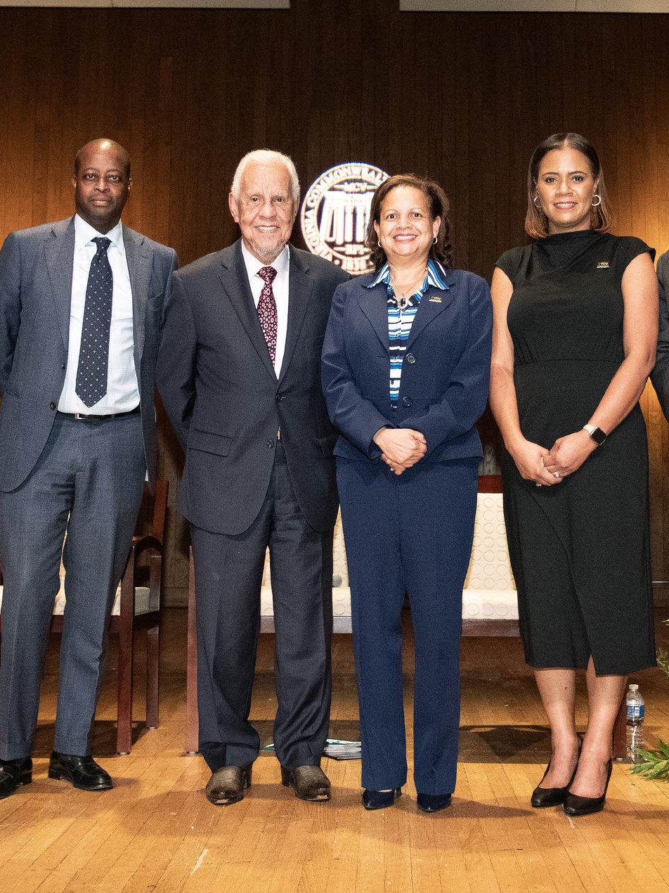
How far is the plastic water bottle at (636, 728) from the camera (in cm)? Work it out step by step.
Edges: (634, 683), (634, 764)
Physical size ≈ 27.4 cm
Size in pixels = 764 − 683 = 81 px
Focal length ≈ 1010 px
Distance from the camera = focal length × physical size / size in pixels = 1010 × 27.4 / 81 = 341.7 cm
